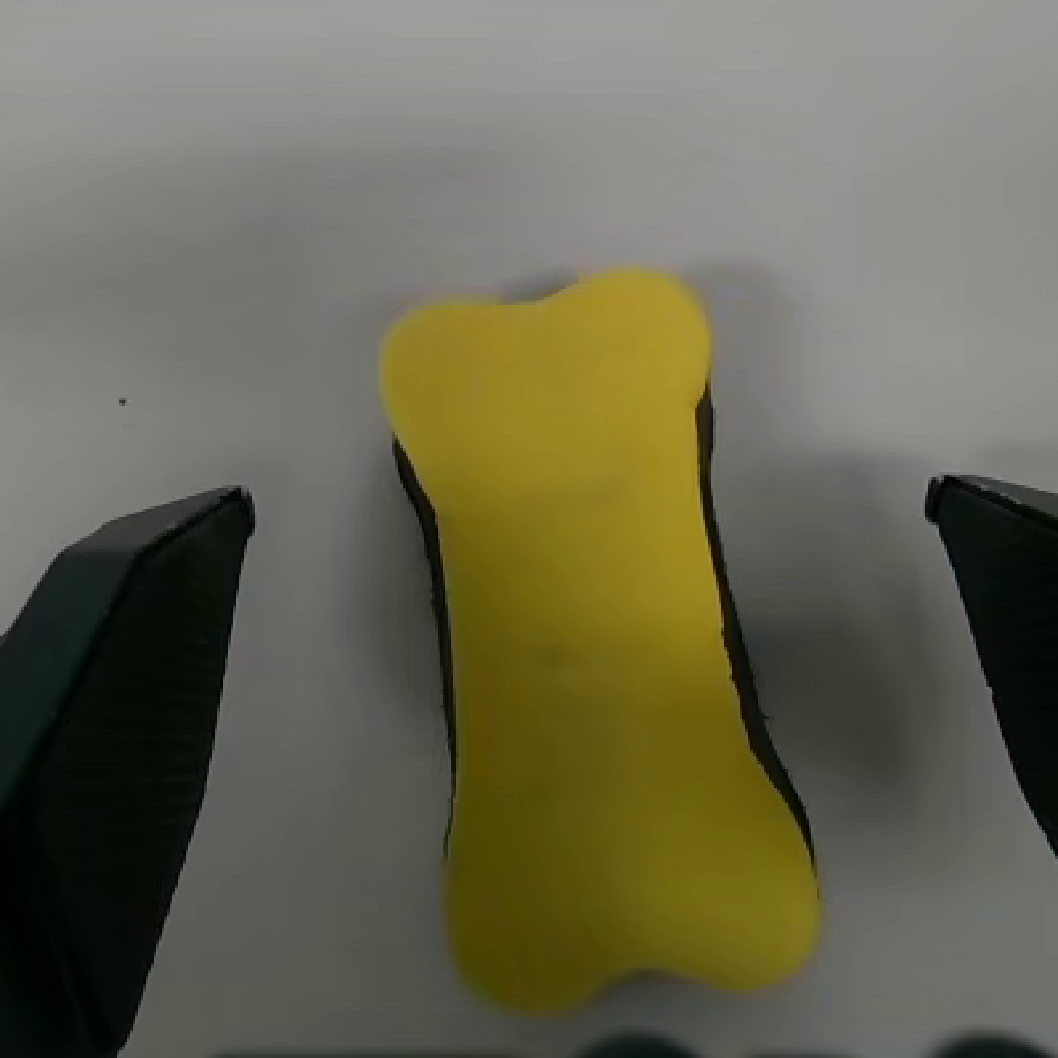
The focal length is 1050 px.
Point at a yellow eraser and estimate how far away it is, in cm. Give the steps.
Position in the image: (595, 648)
Opposite edges: (518, 304), (646, 973)
Span in pixels = sqrt((646 - 518)^2 + (973 - 304)^2) = 681 px
Actual span ≈ 6.3 cm
Distance = focal length * actual span / span in pixels = 1050 * 6.3 / 681 = 9.7 cm
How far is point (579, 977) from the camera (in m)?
0.088
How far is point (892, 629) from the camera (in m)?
0.111
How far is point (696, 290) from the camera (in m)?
0.124
